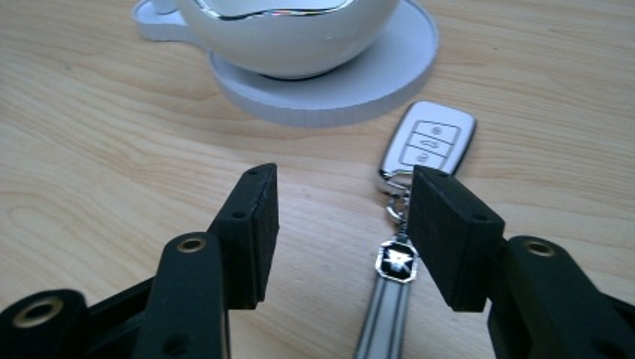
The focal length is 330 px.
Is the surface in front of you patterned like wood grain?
Yes, the surface has a light wood-grain pattern.

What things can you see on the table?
A car key fob with a strap, and a white rounded vessel on a pale round base

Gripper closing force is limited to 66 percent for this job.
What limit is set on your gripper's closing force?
66 percent

How far is point (x=120, y=213) from where the picture was taken?
7.0 in

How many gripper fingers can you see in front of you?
Two

